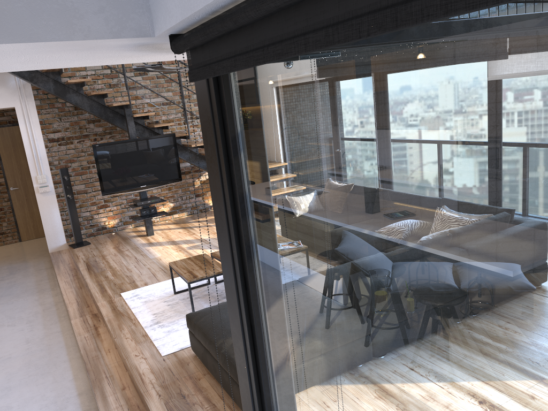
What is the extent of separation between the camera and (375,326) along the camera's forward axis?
0.93 metres

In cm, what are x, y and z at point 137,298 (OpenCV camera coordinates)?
(-142, 89, 494)

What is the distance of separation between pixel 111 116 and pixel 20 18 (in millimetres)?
6456

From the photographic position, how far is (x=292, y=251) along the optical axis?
116 cm

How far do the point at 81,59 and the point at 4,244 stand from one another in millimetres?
8502

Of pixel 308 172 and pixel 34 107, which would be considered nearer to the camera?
pixel 308 172

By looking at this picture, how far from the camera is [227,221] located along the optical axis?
4.61 feet

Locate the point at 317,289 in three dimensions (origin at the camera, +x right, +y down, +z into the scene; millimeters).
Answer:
(100, 177, 1093)

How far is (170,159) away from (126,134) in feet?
3.65

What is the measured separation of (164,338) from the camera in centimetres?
401

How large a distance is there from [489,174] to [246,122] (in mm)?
729

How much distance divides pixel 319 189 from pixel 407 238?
26 centimetres

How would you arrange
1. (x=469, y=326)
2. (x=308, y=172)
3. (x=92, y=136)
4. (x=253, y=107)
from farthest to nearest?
1. (x=92, y=136)
2. (x=253, y=107)
3. (x=308, y=172)
4. (x=469, y=326)

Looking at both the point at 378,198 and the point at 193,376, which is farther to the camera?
the point at 193,376

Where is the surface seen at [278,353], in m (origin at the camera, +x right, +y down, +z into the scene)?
(0.01, 0.41, 1.38)

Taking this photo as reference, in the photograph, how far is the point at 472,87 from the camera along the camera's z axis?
0.62 metres

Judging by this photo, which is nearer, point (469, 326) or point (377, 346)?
point (469, 326)

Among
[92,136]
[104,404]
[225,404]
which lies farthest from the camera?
[92,136]

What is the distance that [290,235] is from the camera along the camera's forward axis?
1152 millimetres

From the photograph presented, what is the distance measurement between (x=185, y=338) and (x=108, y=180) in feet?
11.9

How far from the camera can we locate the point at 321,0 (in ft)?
2.29

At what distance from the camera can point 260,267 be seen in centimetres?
135

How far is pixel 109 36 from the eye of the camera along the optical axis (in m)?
1.16
